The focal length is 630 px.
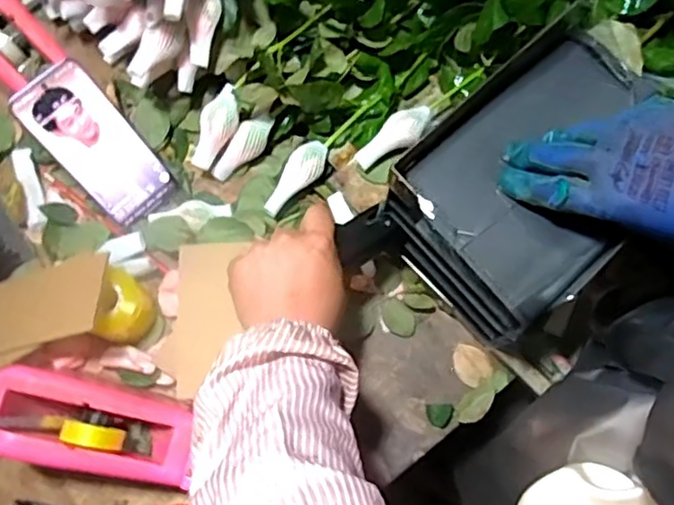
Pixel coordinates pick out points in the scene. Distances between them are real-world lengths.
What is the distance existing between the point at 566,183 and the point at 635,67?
0.484 ft

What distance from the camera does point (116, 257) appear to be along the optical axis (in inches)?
23.93

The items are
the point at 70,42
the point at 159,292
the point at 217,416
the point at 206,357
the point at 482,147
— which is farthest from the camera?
the point at 70,42

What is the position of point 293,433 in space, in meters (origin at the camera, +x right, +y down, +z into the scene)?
(-0.024, 0.100, 0.349)

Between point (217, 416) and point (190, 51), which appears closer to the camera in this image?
point (217, 416)

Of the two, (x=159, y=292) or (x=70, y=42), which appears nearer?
(x=159, y=292)

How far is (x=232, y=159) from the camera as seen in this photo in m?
0.63

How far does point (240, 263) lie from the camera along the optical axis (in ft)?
1.58

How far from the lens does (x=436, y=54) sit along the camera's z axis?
25.19 inches

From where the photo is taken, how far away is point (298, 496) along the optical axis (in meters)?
0.31

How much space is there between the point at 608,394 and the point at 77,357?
0.45m

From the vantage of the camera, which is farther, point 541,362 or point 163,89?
point 163,89

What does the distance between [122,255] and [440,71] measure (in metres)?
0.36

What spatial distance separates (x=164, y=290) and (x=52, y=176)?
17.1 cm

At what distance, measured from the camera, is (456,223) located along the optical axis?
0.46m

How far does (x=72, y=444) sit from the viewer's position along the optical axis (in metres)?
0.48

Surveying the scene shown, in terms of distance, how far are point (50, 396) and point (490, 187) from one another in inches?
14.95

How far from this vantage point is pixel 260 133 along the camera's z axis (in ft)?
2.05

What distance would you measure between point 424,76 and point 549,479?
1.345 feet

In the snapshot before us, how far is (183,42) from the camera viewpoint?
1.967 feet

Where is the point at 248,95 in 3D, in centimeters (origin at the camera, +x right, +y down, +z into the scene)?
(-8.5, -15.2, 60.6)

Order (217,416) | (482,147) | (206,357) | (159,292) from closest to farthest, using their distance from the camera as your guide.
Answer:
(217,416), (482,147), (206,357), (159,292)

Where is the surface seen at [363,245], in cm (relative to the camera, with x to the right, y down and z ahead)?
(2.4, -0.6, 56.8)
